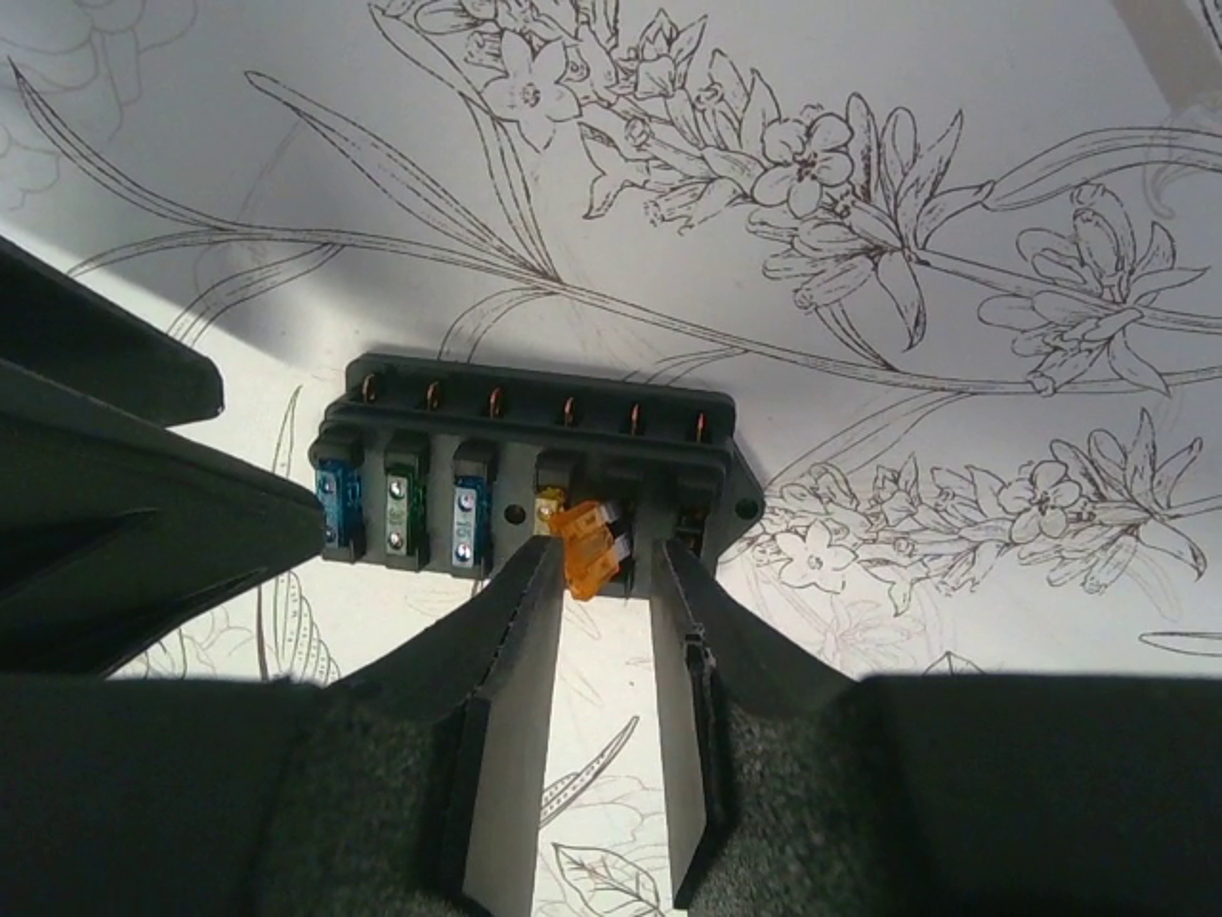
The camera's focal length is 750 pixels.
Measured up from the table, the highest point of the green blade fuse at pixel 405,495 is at 2.8cm.
